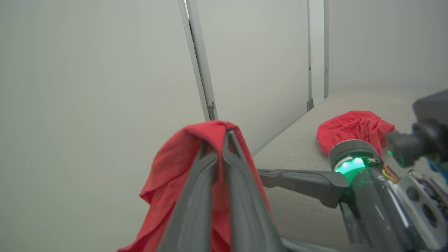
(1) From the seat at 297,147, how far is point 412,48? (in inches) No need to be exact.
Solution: ~43 inches
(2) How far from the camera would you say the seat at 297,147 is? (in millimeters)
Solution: ~560 millimeters
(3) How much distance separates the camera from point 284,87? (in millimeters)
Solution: ~1198 millimeters
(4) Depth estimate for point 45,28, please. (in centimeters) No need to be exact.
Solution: ~37 centimeters
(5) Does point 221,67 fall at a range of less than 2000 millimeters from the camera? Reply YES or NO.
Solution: YES
